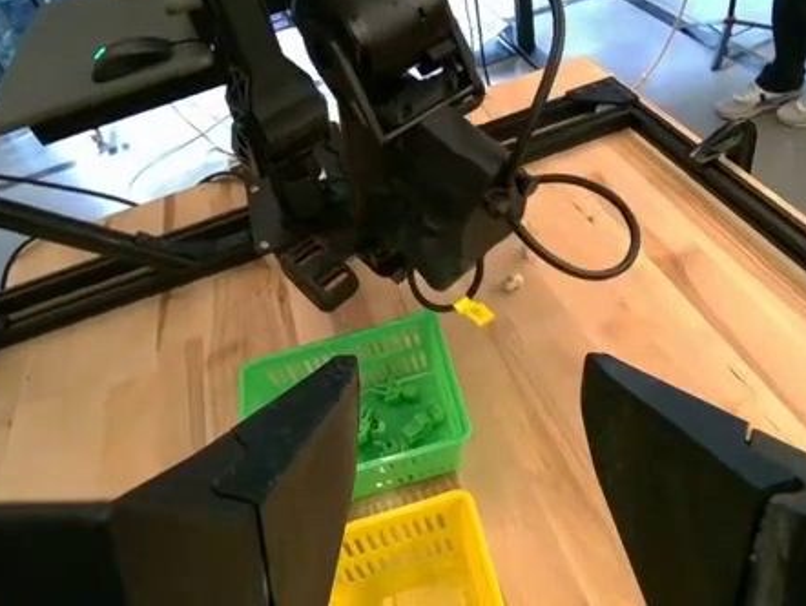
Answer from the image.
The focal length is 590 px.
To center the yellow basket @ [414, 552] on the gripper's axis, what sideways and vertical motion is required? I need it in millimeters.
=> 16 mm left; 224 mm down
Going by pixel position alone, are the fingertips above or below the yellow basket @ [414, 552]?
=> Above
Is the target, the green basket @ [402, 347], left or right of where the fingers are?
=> Left
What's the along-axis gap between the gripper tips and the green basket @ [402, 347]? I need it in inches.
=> Approx. 12.1 in
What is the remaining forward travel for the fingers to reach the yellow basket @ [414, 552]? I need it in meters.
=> Approx. 0.178 m
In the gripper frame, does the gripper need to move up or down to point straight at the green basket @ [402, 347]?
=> Down
